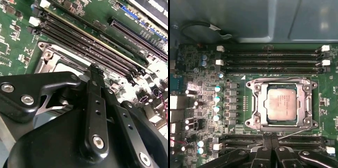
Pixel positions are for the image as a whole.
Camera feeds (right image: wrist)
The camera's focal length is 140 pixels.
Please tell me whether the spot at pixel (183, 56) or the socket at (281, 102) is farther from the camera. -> the spot at pixel (183, 56)
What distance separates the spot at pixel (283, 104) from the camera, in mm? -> 189 mm
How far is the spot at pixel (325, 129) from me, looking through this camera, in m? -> 0.188 m
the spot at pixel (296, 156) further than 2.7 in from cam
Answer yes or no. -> yes
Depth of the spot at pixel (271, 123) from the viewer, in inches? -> 7.6 in
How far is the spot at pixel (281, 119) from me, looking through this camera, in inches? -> 7.4 in
